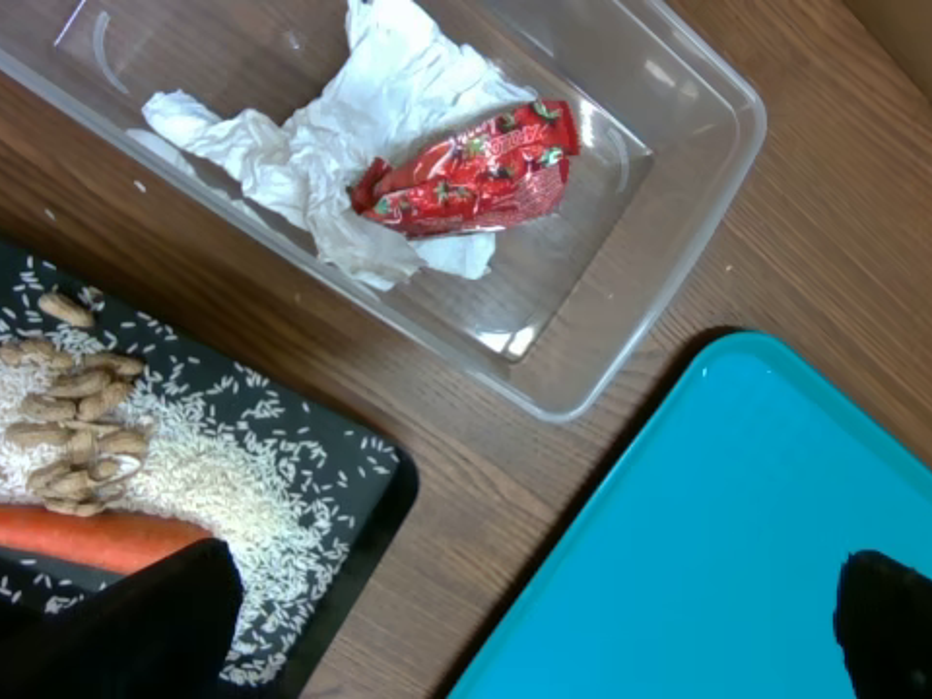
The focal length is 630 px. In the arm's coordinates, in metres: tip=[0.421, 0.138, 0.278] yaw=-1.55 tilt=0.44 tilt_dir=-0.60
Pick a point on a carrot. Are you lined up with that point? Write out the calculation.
Carrot: at (117, 542)
Going straight down, the gripper lands at: (410, 360)
Gap right in the picture ≈ -0.151 m
Gap up in the picture ≈ -0.089 m
Picture right, in the arm's axes = (cos(yaw), sin(yaw)) = (cos(-1.55), sin(-1.55)) = (0.021, -1.000)
Picture up, in the arm's axes = (-sin(yaw), cos(yaw)) = (1.000, 0.021)
Move = gap right × picture right + gap up × picture up = -0.151 × (0.021, -1.000) + (-0.089) × (1.000, 0.021) = (-0.092, 0.149) m
Goal = tip + move = (0.421, 0.138) + (-0.092, 0.149) = (0.329, 0.287) m
Length of the move = √((-0.092)² + 0.149²) = 0.175 m
Lined up (within 0.02 m)? 0.175 ≥ 0.02, so no
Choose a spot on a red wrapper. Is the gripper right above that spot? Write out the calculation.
Red wrapper: at (484, 183)
Going straight down, the gripper lands at: (410, 360)
Gap right in the picture ≈ 0.032 m
Gap up in the picture ≈ 0.093 m
Picture right, in the arm's axes = (cos(yaw), sin(yaw)) = (cos(-1.55), sin(-1.55)) = (0.021, -1.000)
Picture up, in the arm's axes = (-sin(yaw), cos(yaw)) = (1.000, 0.021)
Move = gap right × picture right + gap up × picture up = 0.032 × (0.021, -1.000) + 0.093 × (1.000, 0.021) = (0.094, -0.030) m
Goal = tip + move = (0.421, 0.138) + (0.094, -0.030) = (0.515, 0.108) m
Length of the move = √(0.094² + (-0.030)²) = 0.099 m
Lined up (within 0.02 m)? 0.099 ≥ 0.02, so no
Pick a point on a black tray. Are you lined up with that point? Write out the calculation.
Black tray: at (375, 498)
Going straight down, the gripper lands at: (410, 360)
Gap right in the picture ≈ -0.022 m
Gap up in the picture ≈ -0.081 m
Picture right, in the arm's axes = (cos(yaw), sin(yaw)) = (cos(-1.55), sin(-1.55)) = (0.021, -1.000)
Picture up, in the arm's axes = (-sin(yaw), cos(yaw)) = (1.000, 0.021)
Move = gap right × picture right + gap up × picture up = -0.022 × (0.021, -1.000) + (-0.081) × (1.000, 0.021) = (-0.081, 0.020) m
Goal = tip + move = (0.421, 0.138) + (-0.081, 0.020) = (0.340, 0.158) m
Length of the move = √((-0.081)² + 0.020²) = 0.083 m
Lined up (within 0.02 m)? 0.083 ≥ 0.02, so no
